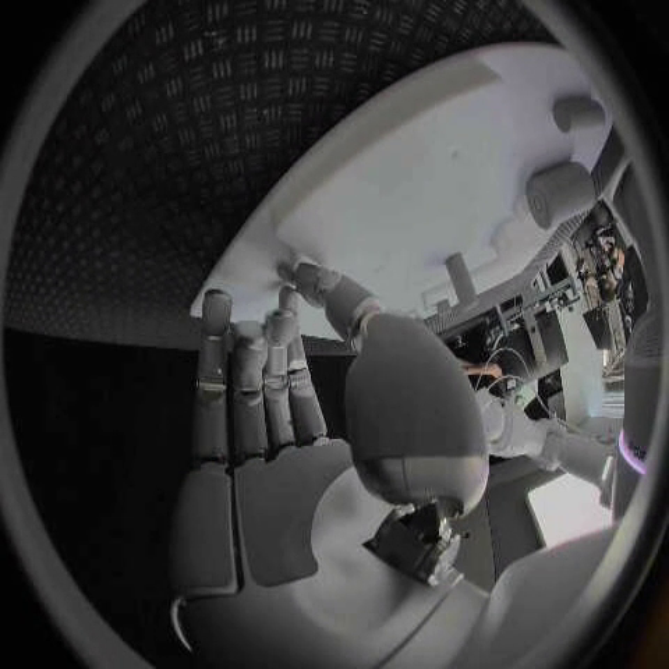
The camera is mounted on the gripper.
- depth from camera for point <219, 265>
(in centimeters) Format: JSON
- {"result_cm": 10.6}
- which one is more distant point <418, 311> or the board @ <404, 167>
Format: JSON
- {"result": "point <418, 311>"}
- I want to know how far point <450, 204> is from point <219, 265>. (in centimeters) Format: JSON
- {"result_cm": 14.5}
- What's the camera's distance to point <450, 204>? (in centimeters) Format: JSON
- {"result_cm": 8.5}
